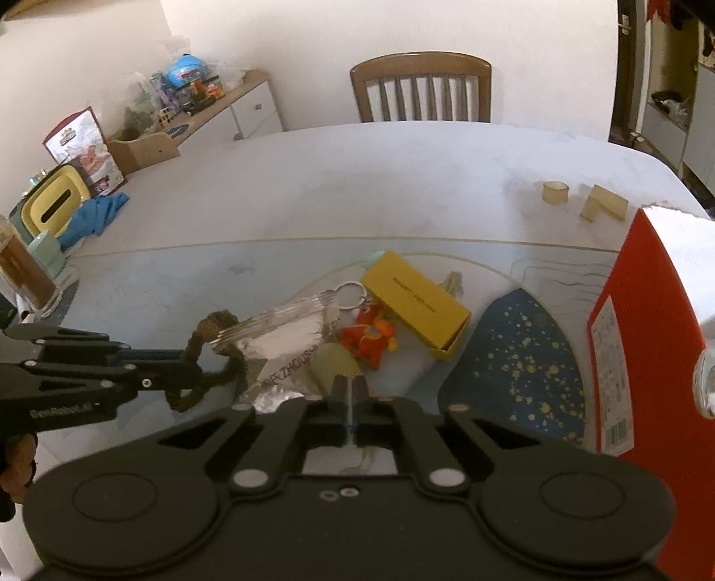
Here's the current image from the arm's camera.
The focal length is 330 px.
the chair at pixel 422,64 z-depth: 32.8 in.
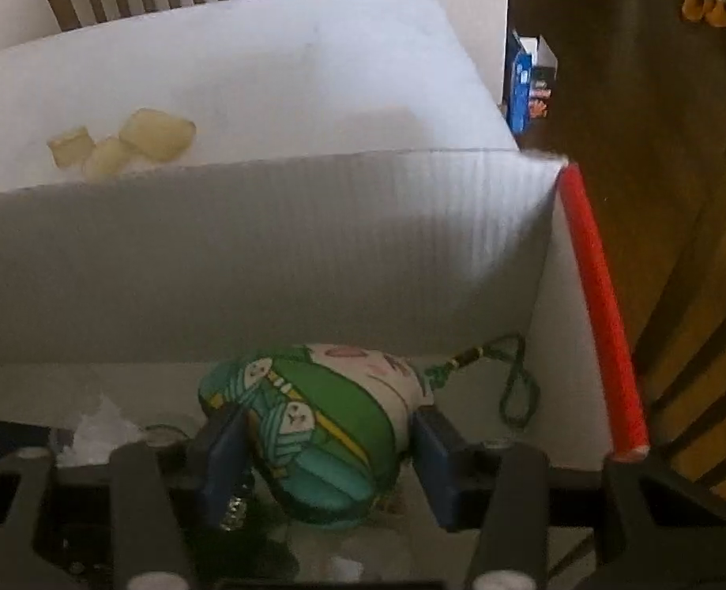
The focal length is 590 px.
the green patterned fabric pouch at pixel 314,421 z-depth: 5.3 in.
